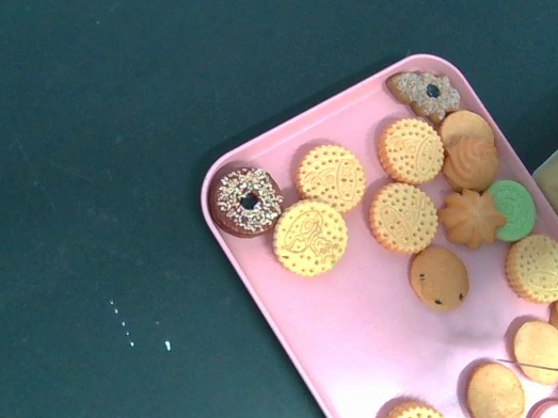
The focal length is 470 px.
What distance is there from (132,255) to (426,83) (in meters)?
0.23

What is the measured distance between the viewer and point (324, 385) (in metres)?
0.28

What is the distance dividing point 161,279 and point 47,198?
83 mm

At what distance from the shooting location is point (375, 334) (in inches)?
11.69

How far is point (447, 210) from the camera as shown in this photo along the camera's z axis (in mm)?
323

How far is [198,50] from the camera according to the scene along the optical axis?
0.31 meters

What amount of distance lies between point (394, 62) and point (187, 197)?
0.19m

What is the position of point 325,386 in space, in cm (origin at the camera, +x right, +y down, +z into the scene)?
(2.8, 10.8, 28.2)

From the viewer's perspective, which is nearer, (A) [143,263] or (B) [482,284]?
(A) [143,263]

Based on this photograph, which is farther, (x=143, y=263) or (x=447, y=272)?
(x=447, y=272)

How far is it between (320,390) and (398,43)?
255mm

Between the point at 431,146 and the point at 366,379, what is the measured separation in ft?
0.53

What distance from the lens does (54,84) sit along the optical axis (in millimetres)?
286

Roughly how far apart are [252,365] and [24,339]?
130mm

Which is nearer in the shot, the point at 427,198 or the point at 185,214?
the point at 185,214

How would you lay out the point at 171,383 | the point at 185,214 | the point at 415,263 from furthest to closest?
the point at 415,263
the point at 185,214
the point at 171,383

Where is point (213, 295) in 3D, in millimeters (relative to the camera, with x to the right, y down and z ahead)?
(-40, 53, 281)

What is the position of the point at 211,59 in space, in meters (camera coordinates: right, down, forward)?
(-0.046, -0.102, 0.315)

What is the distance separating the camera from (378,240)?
0.31 meters

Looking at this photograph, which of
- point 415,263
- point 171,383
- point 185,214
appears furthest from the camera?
point 415,263

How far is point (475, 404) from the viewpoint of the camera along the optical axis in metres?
0.30

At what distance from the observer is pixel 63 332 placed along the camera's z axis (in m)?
0.26

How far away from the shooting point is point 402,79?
0.33m
